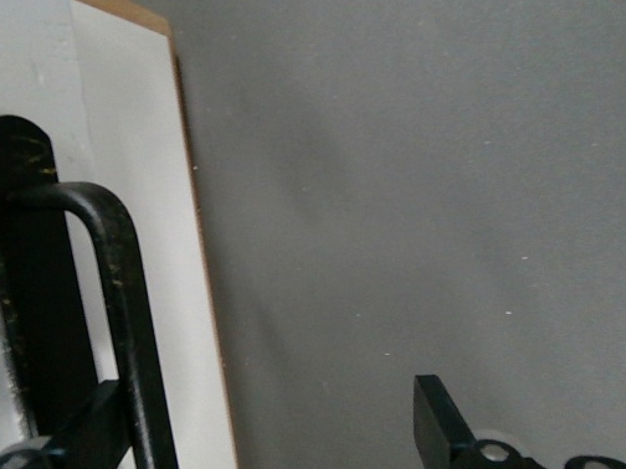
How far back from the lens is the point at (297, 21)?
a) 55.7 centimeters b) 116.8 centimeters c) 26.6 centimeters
c) 26.6 centimeters

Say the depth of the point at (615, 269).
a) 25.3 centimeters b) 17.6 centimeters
a) 25.3 centimeters

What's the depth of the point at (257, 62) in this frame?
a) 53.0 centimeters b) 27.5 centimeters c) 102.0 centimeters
b) 27.5 centimeters

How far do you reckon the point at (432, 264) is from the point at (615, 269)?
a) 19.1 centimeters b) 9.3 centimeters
b) 9.3 centimeters

